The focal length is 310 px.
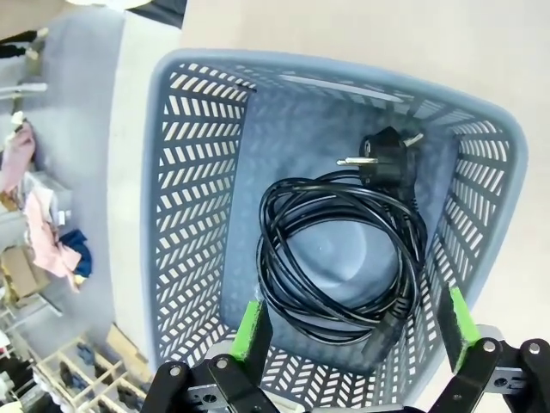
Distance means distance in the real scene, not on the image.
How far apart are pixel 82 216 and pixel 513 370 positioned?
2279mm

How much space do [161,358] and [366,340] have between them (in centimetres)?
21.3

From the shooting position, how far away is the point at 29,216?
1642 millimetres

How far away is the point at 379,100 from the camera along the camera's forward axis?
0.653 ft

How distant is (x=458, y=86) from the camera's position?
219mm

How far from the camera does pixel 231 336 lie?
355mm

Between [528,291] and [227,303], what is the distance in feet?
1.121

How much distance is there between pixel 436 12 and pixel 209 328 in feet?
1.336

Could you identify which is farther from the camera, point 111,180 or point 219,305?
point 111,180

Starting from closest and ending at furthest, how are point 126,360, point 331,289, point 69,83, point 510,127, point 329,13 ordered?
point 510,127
point 329,13
point 331,289
point 69,83
point 126,360

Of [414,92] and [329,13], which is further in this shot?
[329,13]

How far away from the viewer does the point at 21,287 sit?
202.5 cm

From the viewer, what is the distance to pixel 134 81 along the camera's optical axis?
1.428 metres

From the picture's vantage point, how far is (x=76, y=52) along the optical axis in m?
1.553

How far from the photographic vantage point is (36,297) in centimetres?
243.0

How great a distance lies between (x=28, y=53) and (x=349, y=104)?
2.879 m

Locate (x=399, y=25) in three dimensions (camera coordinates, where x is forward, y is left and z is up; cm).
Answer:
(22.3, -10.7, 16.2)

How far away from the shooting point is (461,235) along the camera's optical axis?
0.602 feet

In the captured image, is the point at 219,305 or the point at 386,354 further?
the point at 219,305

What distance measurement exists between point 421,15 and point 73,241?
229.7 centimetres

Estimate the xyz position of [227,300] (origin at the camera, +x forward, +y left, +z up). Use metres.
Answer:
(0.362, 0.058, -0.107)

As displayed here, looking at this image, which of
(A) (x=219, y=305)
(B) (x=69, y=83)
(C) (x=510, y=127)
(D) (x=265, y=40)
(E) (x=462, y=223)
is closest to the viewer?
(C) (x=510, y=127)

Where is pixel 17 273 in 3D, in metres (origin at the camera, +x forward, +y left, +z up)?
(2.023, 2.273, -0.541)
